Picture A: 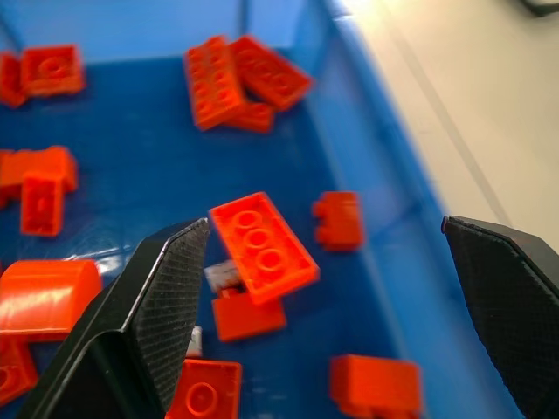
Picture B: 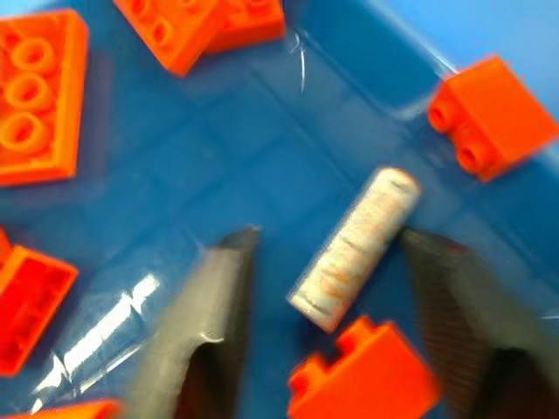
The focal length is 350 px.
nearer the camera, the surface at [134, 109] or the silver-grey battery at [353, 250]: the silver-grey battery at [353, 250]
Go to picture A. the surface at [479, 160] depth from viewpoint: 0.233 metres
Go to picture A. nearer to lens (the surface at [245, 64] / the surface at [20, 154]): the surface at [20, 154]
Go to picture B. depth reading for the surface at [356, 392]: 0.081 metres
